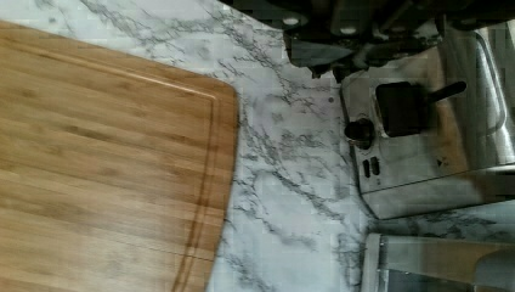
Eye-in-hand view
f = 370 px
- In a left-to-right scan of the image, is the cutting board seen at <118, 123> met after or before the midpoint? Answer in JSON.
- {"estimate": "before"}
- From which side should air be blown at the round knob to move it toward the photo's middle, right or left? Answer in JSON.
- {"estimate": "right"}
- Splitting the image down the middle and listing items per half, on which half's list, left or right, does the round knob appear? Answer in JSON.
- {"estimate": "right"}
